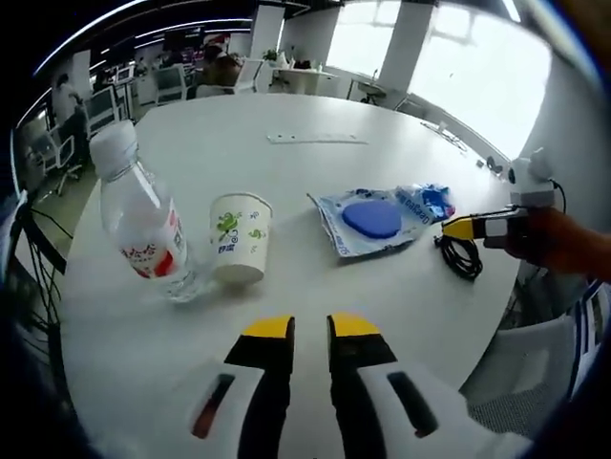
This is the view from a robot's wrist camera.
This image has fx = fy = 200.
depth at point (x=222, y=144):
0.389 metres
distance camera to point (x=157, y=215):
0.099 metres
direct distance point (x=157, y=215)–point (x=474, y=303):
0.408 metres
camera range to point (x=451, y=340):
0.188 metres
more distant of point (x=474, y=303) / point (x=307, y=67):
point (x=307, y=67)
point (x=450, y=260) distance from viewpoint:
0.278 metres
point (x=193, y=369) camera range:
0.128 metres
